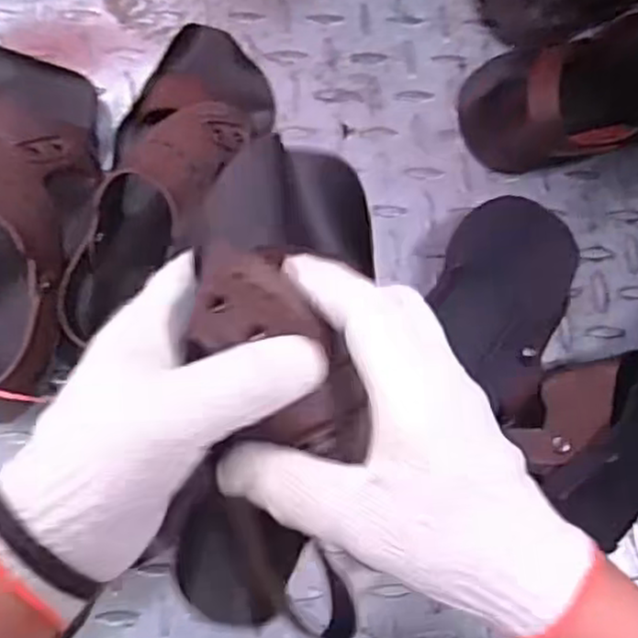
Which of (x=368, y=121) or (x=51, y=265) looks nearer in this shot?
(x=51, y=265)

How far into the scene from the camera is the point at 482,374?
474mm

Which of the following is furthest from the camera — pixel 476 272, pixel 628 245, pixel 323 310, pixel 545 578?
pixel 628 245

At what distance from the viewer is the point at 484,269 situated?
1.587 ft

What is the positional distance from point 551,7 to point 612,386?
1.022ft

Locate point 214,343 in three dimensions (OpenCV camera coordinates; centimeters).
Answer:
(-3.7, 1.0, 25.7)

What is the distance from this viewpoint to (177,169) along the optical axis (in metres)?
0.487

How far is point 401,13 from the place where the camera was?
0.577m

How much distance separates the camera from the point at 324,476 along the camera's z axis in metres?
0.243

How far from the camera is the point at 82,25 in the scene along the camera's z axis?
57.9cm

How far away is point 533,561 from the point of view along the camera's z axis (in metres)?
0.233

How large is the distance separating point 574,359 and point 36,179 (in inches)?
15.91

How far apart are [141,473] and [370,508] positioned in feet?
0.251

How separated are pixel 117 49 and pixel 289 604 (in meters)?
0.433

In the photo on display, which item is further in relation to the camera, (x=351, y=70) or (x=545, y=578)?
(x=351, y=70)

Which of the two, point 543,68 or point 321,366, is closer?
point 321,366

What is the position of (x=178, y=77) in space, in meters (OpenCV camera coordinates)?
(-0.101, -0.175, 0.553)

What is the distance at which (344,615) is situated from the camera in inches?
18.47

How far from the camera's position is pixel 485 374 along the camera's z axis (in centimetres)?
47.5

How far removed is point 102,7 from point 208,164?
0.589 feet

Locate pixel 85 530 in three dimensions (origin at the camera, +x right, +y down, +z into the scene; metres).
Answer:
(-0.074, 0.069, 0.227)

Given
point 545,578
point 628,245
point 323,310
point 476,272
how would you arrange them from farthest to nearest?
point 628,245 > point 476,272 > point 323,310 > point 545,578

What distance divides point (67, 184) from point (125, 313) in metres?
0.279
